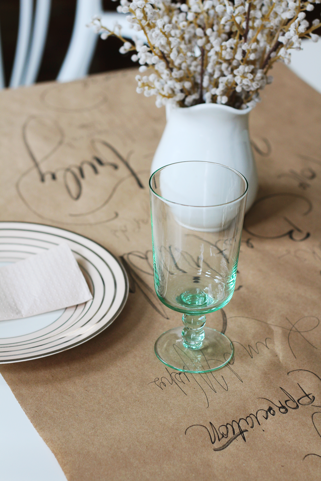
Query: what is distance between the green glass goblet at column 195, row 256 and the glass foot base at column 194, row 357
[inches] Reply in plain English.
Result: Around 3.5 inches, point to point.
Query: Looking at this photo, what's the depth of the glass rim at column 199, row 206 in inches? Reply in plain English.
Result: Depth: 18.8 inches.
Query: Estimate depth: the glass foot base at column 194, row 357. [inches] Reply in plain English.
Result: Close to 22.3 inches.
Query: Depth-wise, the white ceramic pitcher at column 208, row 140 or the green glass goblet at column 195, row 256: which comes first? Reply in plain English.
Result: That's the green glass goblet.
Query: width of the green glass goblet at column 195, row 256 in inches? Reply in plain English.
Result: Just about 2.8 inches.
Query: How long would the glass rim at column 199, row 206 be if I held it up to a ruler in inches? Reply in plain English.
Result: That's around 3.1 inches.
